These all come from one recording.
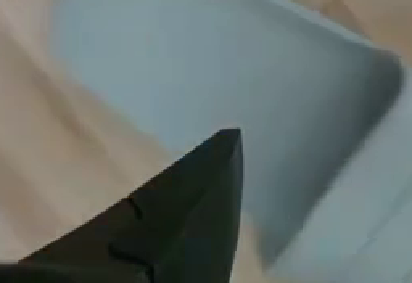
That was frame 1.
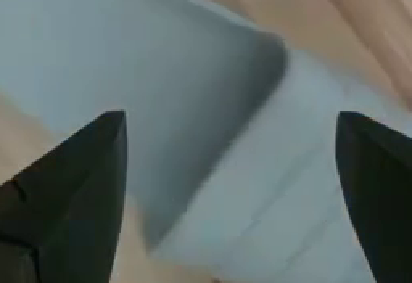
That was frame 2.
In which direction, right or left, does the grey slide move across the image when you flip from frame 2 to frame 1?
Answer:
right
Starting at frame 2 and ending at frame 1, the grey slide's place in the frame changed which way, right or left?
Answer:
right
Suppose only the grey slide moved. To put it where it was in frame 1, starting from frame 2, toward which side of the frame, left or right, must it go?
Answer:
right
